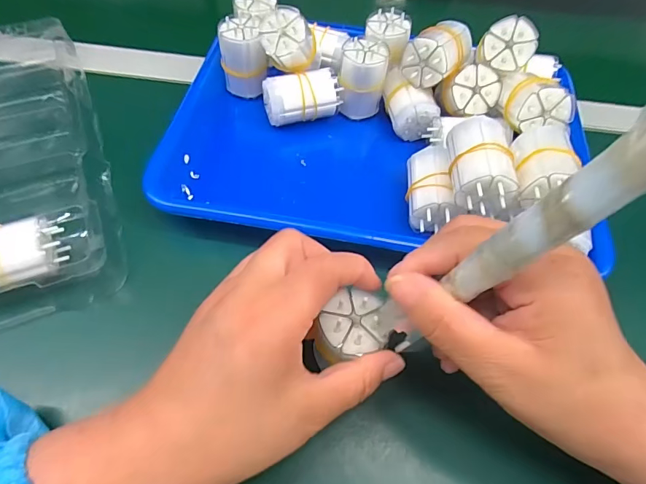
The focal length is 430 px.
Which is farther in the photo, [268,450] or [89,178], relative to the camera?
[89,178]

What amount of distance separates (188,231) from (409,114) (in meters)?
0.20

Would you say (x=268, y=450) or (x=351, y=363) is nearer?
(x=268, y=450)

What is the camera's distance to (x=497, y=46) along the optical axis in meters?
0.33

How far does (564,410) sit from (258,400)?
0.404 feet

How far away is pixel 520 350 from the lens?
17.1cm

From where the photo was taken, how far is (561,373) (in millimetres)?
166

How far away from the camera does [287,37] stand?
329mm

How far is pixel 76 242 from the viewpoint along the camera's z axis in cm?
29.9

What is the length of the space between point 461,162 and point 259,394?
0.19 meters

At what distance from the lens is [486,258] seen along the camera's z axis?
16.4 centimetres

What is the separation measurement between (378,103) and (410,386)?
0.802ft

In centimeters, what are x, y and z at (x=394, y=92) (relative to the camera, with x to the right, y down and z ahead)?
(6.0, -12.6, 35.8)

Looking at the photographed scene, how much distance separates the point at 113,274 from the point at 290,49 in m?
0.21

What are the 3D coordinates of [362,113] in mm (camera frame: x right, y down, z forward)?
(35, -115, 379)

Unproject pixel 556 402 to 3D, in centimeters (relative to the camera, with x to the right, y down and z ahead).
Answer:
(9.4, 6.4, 17.0)

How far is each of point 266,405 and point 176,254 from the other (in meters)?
0.17

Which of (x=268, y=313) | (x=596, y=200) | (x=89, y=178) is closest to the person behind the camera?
(x=596, y=200)

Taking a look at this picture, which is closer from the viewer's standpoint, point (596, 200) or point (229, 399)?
point (596, 200)

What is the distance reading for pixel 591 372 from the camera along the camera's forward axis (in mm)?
164

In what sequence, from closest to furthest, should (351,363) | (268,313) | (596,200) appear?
(596,200)
(268,313)
(351,363)

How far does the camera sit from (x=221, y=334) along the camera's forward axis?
18.3 centimetres

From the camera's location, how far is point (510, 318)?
7.06 inches
